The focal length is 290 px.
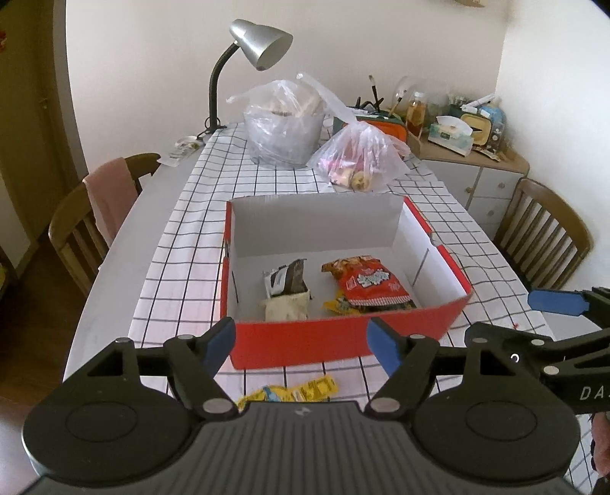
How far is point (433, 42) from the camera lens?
810 millimetres

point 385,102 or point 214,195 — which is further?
point 385,102

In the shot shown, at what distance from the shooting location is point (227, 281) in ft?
0.92

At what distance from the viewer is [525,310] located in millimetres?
385

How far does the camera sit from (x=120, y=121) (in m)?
0.85

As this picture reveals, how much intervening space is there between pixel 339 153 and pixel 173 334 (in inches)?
19.78

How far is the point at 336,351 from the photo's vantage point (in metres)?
0.30

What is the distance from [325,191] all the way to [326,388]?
443 millimetres

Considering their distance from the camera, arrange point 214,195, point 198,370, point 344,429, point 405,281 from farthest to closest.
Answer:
point 214,195 → point 405,281 → point 198,370 → point 344,429

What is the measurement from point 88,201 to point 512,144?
1.61 meters

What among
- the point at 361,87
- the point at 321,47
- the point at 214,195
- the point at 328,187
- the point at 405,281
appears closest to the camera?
the point at 405,281

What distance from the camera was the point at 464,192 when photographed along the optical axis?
918 millimetres

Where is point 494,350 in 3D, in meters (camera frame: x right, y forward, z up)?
(0.066, 0.078, -0.033)

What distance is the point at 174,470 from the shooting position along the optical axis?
0.04 metres

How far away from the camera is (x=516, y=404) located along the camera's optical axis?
4.8 cm

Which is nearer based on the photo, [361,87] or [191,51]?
[191,51]

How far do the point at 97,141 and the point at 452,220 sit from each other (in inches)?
49.85

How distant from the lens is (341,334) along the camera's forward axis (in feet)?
0.89

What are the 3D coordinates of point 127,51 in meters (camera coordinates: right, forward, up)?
(-0.623, 0.679, 0.719)

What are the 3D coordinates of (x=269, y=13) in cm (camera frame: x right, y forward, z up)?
(-11.0, 70.5, 81.2)

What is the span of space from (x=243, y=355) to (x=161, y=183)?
53.7 centimetres

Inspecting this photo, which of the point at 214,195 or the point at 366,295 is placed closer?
the point at 366,295

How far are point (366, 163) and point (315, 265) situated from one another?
29.2 centimetres
